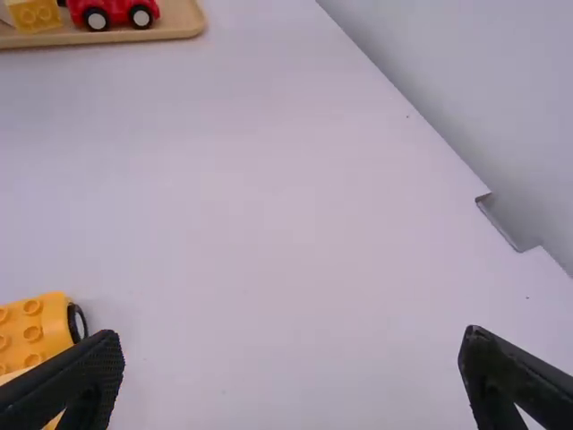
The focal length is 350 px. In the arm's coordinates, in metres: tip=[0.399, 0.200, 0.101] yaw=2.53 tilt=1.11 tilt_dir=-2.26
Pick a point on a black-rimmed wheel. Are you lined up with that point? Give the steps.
Black-rimmed wheel: at (77, 323)
Spot straight below the gripper: (252, 420)
Error right in the image ≈ -0.111 m
Error up in the image ≈ 0.048 m
Image right, in the arm's axes = (cos(yaw), sin(yaw)) = (cos(2.53), sin(2.53)) = (-0.819, 0.574)
Image up, in the arm's axes = (-sin(yaw), cos(yaw)) = (-0.574, -0.819)
Move = error right × image right + error up × image up = -0.111 × (-0.819, 0.574) + 0.048 × (-0.574, -0.819) = (0.063, -0.103) m
New position = tip + move = (0.399, 0.200) + (0.063, -0.103) = (0.462, 0.097) m
Distance to move = √(0.063² + (-0.103)²) = 0.121 m
Lined up (within 0.02 m)? 0.121 ≥ 0.02, so no
